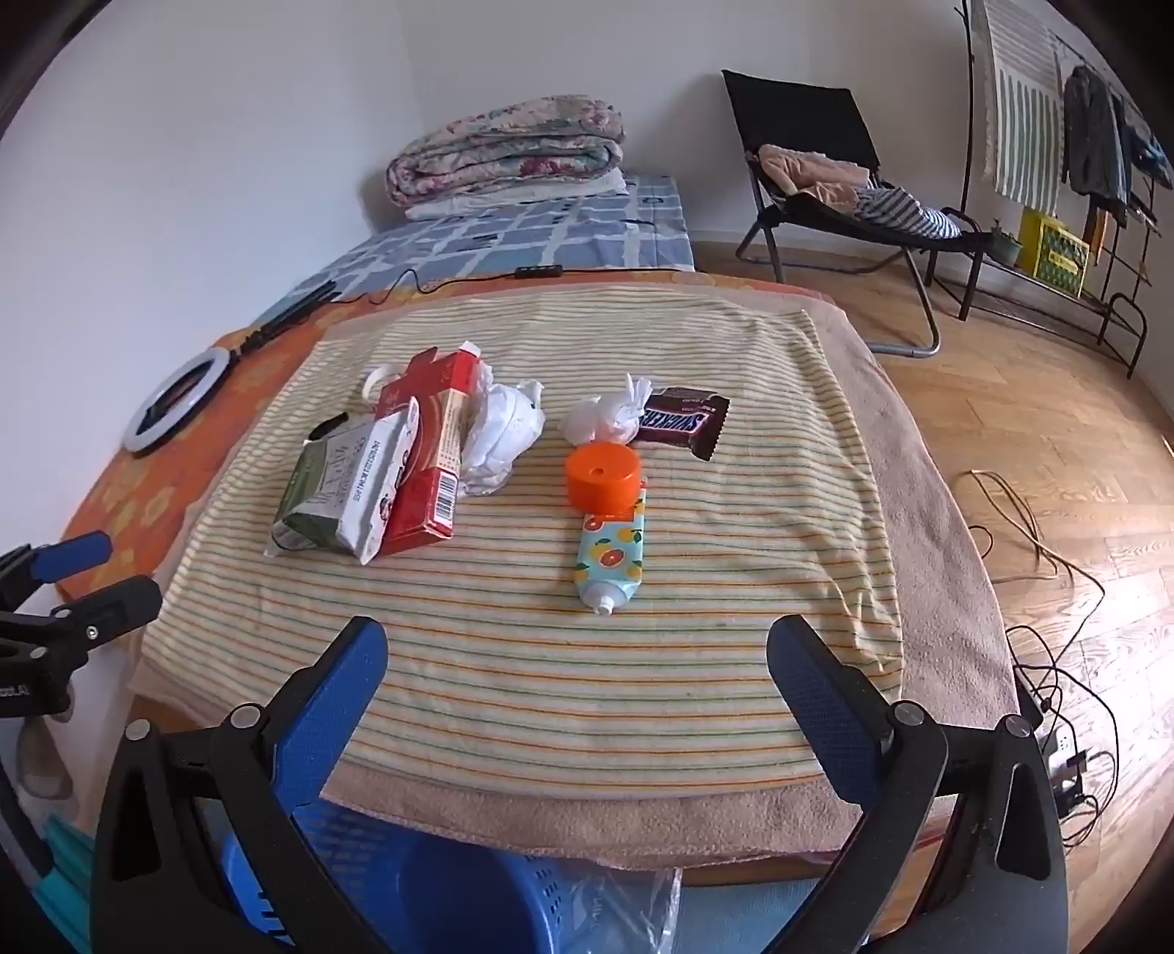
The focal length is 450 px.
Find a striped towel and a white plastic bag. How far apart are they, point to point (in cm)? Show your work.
Striped towel: pixel (511, 690), depth ≈ 20.6 cm
White plastic bag: pixel (609, 415), depth ≈ 27.0 cm
Difference in the image plane ≈ 15.3 cm
Depth difference = 27.0 − 20.6 = 6.4 cm
Straight-line distance = √(difference in the image plane² + depth difference²) = √(15.3² + 6.4²) = 16.6 cm
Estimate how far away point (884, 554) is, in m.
0.228
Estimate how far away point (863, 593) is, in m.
0.209
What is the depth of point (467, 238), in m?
0.893
